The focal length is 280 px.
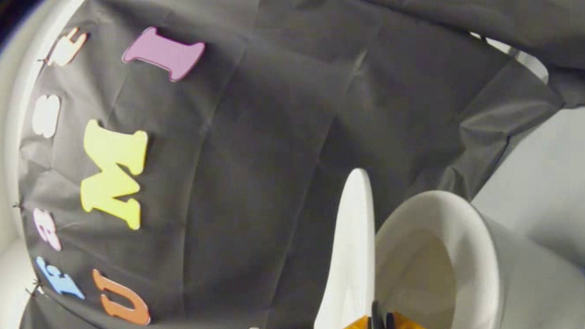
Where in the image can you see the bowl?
(458, 281)

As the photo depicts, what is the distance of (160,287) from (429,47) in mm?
1467

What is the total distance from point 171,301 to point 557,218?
1474 millimetres

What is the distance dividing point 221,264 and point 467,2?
4.045ft

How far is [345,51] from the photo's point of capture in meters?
0.848

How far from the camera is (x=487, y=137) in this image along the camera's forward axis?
80.1cm

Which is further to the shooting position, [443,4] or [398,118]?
[398,118]

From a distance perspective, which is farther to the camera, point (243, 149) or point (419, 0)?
point (243, 149)

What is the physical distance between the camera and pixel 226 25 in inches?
33.91

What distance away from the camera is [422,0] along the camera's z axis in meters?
0.525

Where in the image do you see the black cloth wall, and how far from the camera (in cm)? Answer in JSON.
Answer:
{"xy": [269, 175], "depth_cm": 99.0}

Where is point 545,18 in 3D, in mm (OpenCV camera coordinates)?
(389, -335, 278)

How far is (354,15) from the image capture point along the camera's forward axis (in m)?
0.754

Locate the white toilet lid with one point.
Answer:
(349,255)

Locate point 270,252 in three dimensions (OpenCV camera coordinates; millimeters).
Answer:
(-98, 376, 1043)

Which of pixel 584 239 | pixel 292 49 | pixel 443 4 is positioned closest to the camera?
pixel 584 239

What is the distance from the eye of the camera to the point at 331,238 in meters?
1.039

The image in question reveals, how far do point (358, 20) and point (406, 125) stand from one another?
45.8 centimetres

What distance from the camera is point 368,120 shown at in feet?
3.098

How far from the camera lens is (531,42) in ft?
1.242
